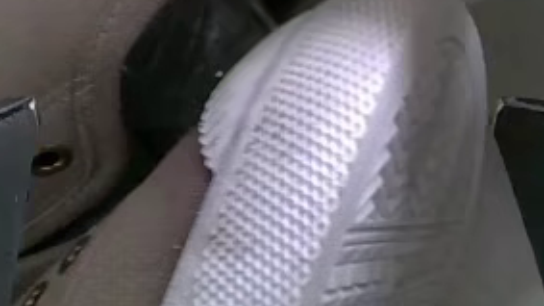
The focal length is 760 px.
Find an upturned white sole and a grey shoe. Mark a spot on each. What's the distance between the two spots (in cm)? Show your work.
Upturned white sole: pixel (345, 174), depth ≈ 9.1 cm
Grey shoe: pixel (47, 18), depth ≈ 12.6 cm
Offset across the image ≈ 4.9 cm
Depth offset = 12.6 - 9.1 = 3.5 cm
Distance = √(offset across the image² + depth offset²) = √(4.9² + 3.5²) = 6.0 cm
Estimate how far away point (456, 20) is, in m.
0.103
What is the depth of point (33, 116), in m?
0.098
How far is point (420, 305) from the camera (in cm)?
9.8
